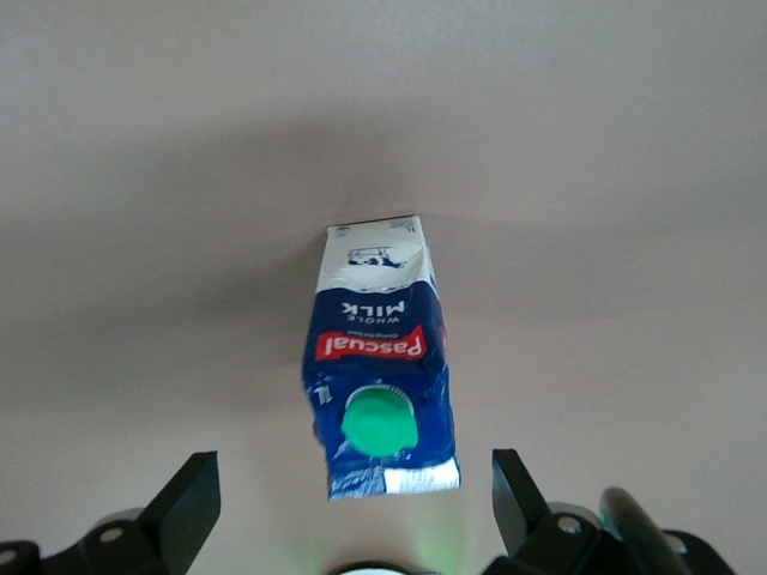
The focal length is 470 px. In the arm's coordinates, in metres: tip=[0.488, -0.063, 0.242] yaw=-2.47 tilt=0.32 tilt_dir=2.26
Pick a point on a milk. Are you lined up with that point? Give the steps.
Milk: pixel (378, 358)
Where the gripper would land: (362, 329)
Error right in the image ≈ 0.008 m
Error up in the image ≈ -0.005 m
Image right, in the arm's axes = (cos(yaw), sin(yaw)) = (cos(-2.47), sin(-2.47)) = (-0.783, -0.622)
Image up, in the arm's axes = (-sin(yaw), cos(yaw)) = (0.622, -0.783)
Move = error right × image right + error up × image up = 0.008 × (-0.783, -0.622) + (-0.005) × (0.622, -0.783) = (-0.009, -0.001) m
Goal = tip + move = (0.488, -0.063) + (-0.009, -0.001) = (0.479, -0.064) m
Length of the move = √((-0.009)² + (-0.001)²) = 0.009 m
Lined up (within 0.02 m)? 0.009 < 0.02, so yes
